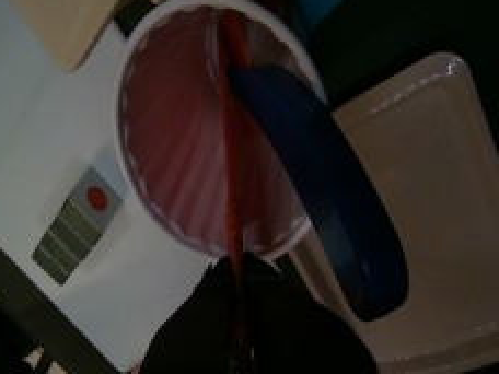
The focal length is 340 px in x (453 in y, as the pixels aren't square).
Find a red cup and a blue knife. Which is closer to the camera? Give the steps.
Red cup: at (180, 141), depth ≈ 21.2 cm
Blue knife: at (333, 197), depth ≈ 11.6 cm
Compare the depths: 11.6 < 21.2
Answer: blue knife
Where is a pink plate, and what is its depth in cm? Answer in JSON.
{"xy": [432, 176], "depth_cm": 24.8}
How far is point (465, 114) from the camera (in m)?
0.222
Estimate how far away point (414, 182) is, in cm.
25.4
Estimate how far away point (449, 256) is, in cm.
27.6
